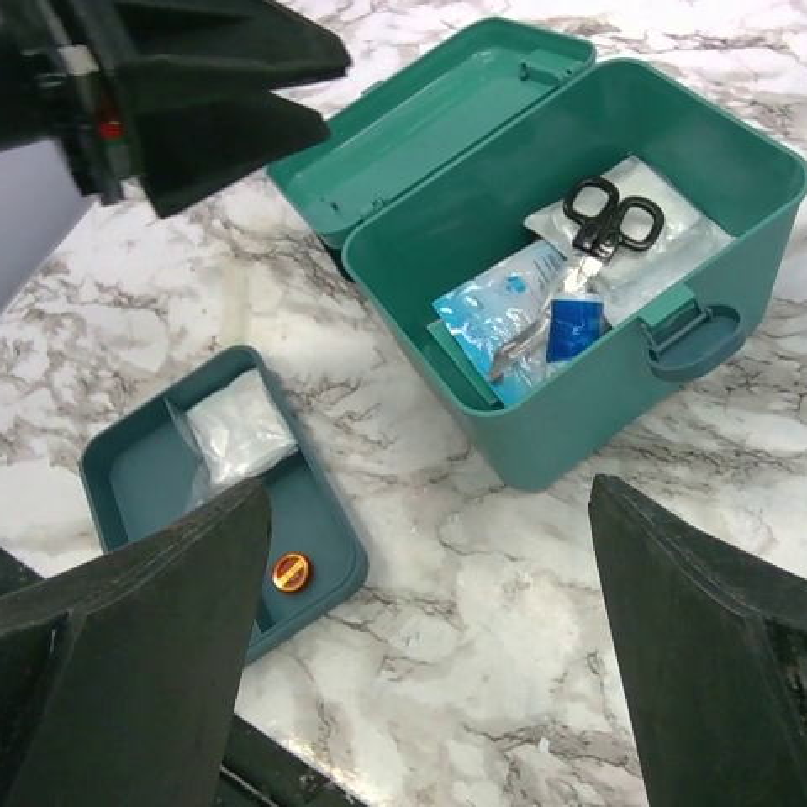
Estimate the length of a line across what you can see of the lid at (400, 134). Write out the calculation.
Physical span: about 21.7 cm
Edges: (298, 209), (544, 30)
Span in pixels = sqrt((544 - 298)^2 + (209 - 30)^2) = 304 px
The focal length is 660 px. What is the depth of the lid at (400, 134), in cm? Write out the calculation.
Depth = focal length * physical span / span in pixels = 660 * 21.7 / 304 = 47.1 cm
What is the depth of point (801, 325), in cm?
42.3
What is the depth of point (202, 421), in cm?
50.3
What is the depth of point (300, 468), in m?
0.465
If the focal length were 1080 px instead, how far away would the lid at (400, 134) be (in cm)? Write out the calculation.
Depth = focal length * physical span / span in pixels = 1080 * 21.7 / 304 = 77.1 cm
